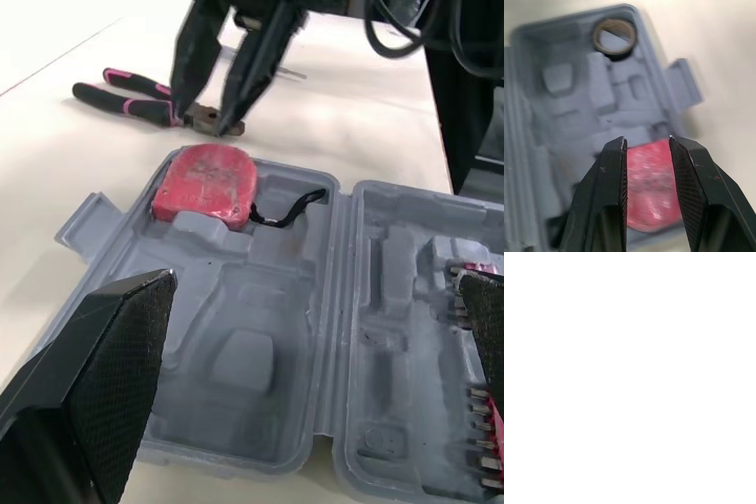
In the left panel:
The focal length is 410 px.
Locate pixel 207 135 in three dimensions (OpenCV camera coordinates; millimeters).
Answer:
(-36, -95, 344)

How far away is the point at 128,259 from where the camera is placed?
0.231 meters

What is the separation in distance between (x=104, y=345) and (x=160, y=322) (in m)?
0.029

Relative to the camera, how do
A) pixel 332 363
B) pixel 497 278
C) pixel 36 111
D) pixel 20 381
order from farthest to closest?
pixel 36 111
pixel 332 363
pixel 497 278
pixel 20 381

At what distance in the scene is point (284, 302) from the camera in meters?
0.223

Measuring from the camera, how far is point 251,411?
7.13 inches

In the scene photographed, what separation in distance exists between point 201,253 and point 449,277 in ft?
0.465

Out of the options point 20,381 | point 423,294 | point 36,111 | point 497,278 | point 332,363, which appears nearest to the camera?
point 20,381

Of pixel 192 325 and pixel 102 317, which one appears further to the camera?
pixel 192 325

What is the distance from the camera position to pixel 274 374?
193mm

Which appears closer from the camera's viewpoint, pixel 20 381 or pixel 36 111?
pixel 20 381

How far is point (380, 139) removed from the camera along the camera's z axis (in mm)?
374

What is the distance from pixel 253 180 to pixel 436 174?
17.2 cm

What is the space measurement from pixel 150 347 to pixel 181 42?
193 millimetres

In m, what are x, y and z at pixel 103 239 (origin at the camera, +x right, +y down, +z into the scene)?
(-0.078, -0.006, 0.226)

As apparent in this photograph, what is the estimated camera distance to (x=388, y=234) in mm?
247

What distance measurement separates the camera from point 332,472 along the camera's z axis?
6.80 inches

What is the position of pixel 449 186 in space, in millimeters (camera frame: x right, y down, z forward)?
(162, -54, 329)

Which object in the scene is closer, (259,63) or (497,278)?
(497,278)

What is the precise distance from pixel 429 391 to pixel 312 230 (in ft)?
0.354

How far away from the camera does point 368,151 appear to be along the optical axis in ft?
1.170

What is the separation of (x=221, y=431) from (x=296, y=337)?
5.8 centimetres

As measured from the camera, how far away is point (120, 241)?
0.228m
